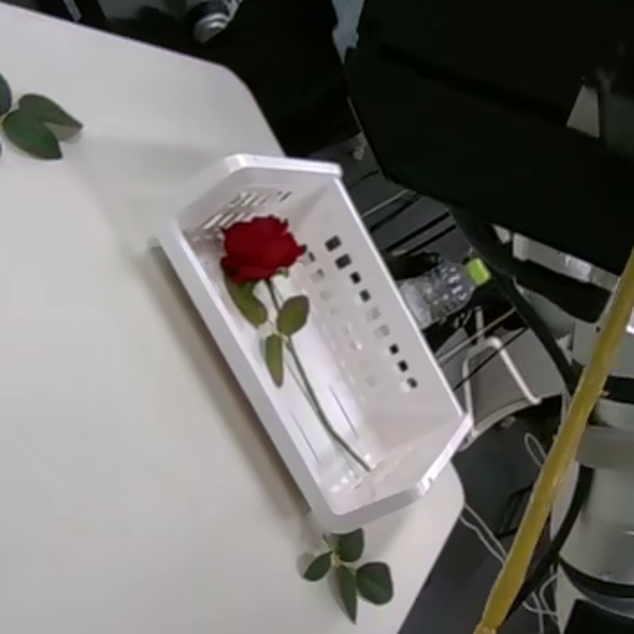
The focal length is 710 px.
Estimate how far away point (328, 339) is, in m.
0.90
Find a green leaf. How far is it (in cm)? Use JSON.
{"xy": [27, 134], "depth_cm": 59.1}
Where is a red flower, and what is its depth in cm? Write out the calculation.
Location: (256, 247)
Edge pixels: (222, 267), (288, 230)
Size in the image = √((288 - 222)² + (267 - 230)²) = 76 px
Real size ≈ 8.2 cm
Distance = focal length × real size / size in the image = 710 × 8.2 / 76 = 76.6 cm
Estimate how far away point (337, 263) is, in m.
0.89
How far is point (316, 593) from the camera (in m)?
0.68
